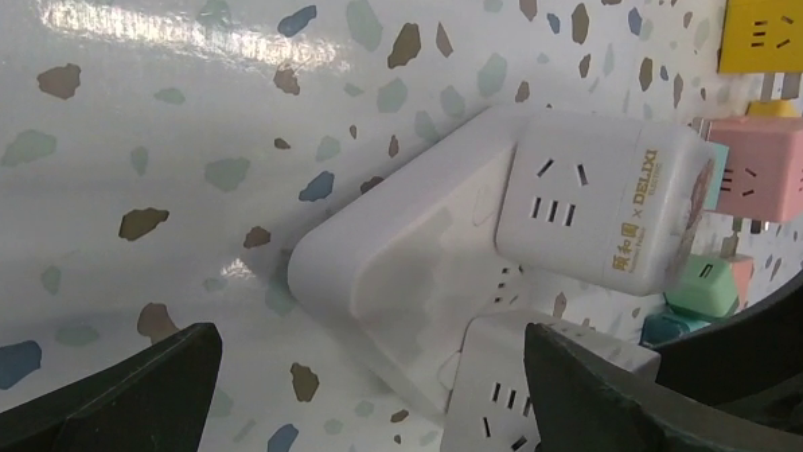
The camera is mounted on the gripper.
Euclidean distance to the teal socket block at [705, 295] from fingertips: 294 mm.
the yellow cube at [774, 10] left or right of hand: Right.
range to the plug at [603, 201] from gripper tips: 90 mm.
the yellow cube at [774, 10] approach-axis distance ahead of gripper: 241 mm.
